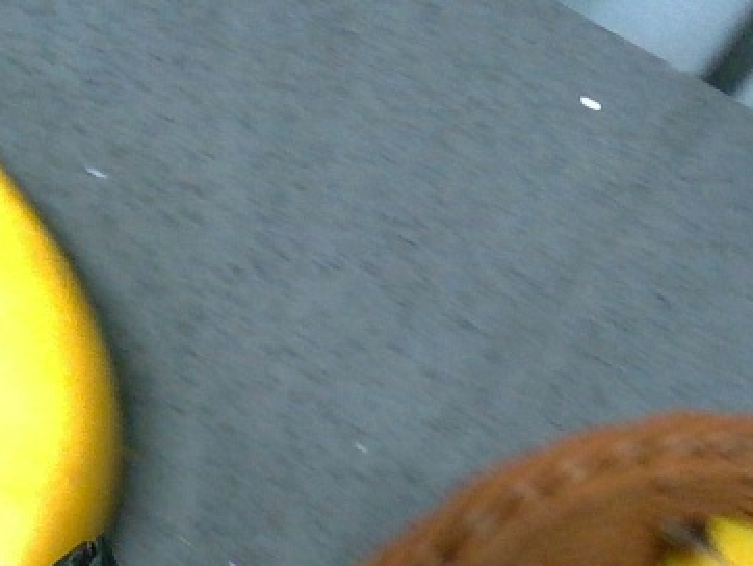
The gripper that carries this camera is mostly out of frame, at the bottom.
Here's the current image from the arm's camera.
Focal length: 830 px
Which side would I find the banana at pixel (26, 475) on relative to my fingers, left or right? Confirmed: left.
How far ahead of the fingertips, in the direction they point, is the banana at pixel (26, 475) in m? About 0.071 meters.
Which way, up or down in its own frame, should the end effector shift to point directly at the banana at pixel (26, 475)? It's down in the gripper's frame.
